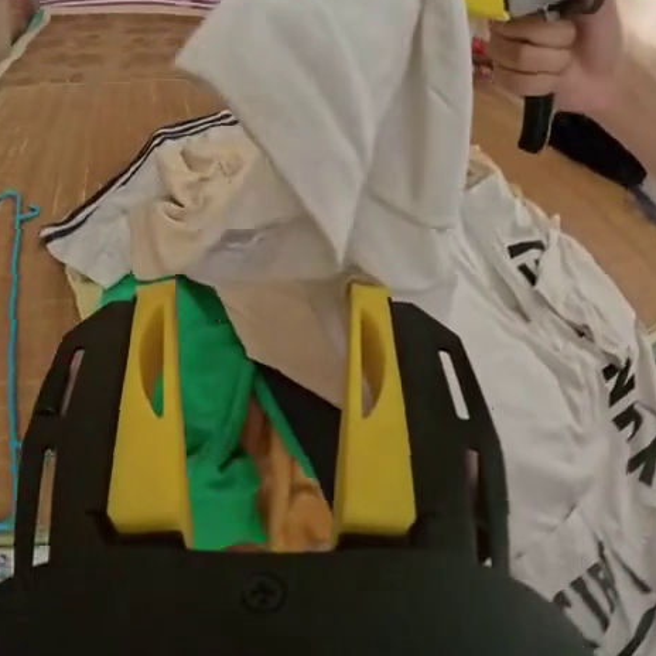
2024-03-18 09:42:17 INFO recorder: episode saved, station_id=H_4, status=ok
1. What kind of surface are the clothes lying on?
They are spread on a flat, brown surface that looks like a woven mat or wood.
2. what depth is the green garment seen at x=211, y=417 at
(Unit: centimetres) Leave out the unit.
24.4
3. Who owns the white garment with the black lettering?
Can't tell from the photo.
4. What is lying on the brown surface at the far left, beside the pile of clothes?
A thin blue hanger-like object
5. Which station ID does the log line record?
The log line records station ID H_4.
